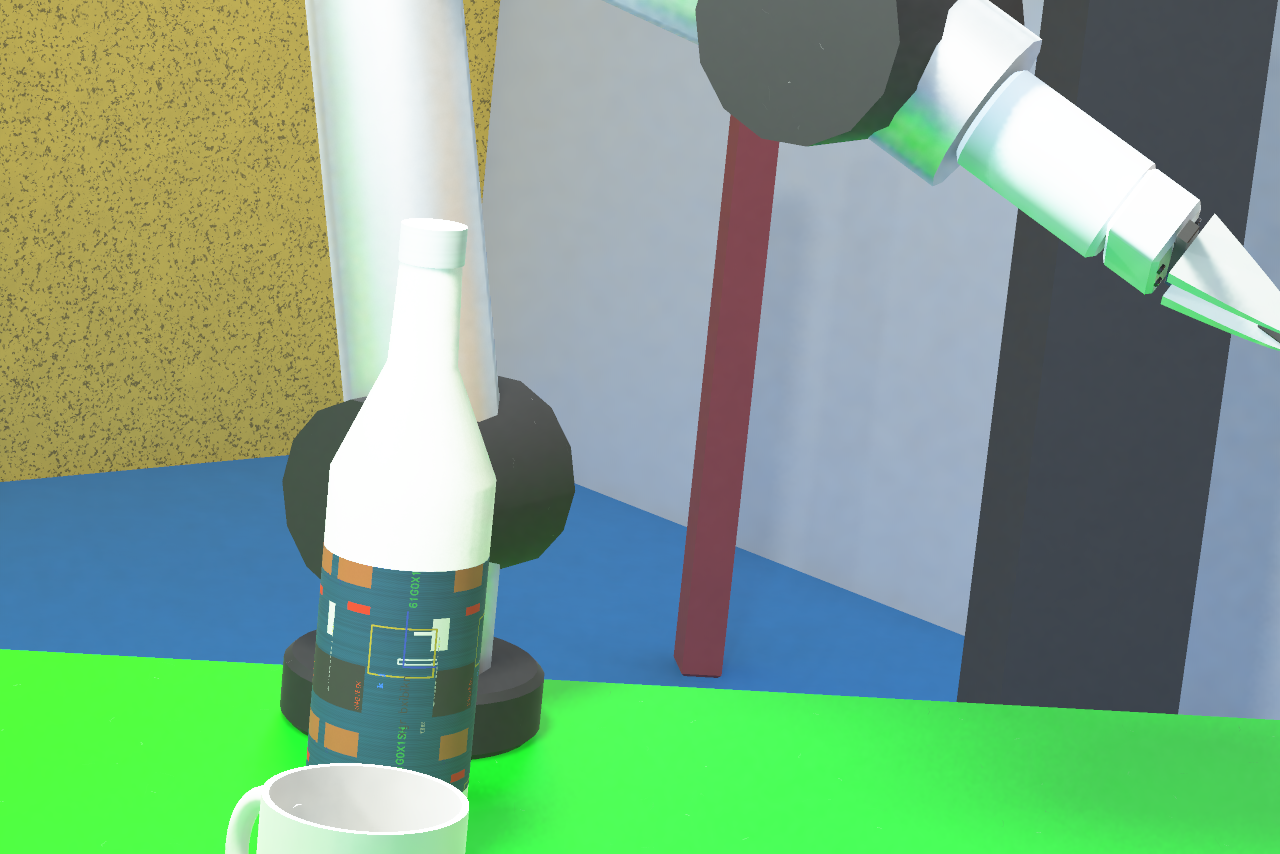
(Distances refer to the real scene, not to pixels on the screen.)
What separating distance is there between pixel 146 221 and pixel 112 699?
3.066 metres

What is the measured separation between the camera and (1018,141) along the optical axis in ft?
4.905

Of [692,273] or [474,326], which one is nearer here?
[474,326]

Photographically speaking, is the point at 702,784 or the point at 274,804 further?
the point at 702,784

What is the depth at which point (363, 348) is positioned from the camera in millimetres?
1742

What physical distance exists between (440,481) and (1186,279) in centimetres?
34.1

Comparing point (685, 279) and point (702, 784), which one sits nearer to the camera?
point (702, 784)

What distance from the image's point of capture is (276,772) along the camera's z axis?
170.9 cm

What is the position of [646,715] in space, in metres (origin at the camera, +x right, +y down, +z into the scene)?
(0.004, 0.156, 1.858)

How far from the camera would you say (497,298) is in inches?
203.61

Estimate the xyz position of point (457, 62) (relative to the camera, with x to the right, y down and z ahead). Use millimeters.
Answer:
(-92, -185, 1741)

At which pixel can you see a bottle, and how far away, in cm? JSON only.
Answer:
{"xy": [407, 542], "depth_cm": 153.5}

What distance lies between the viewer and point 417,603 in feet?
5.060

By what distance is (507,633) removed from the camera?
4.280 m

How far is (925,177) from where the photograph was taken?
1.522m

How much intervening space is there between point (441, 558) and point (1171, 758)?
1.706 feet

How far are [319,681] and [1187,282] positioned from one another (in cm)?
43.3

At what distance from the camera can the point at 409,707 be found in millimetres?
1553
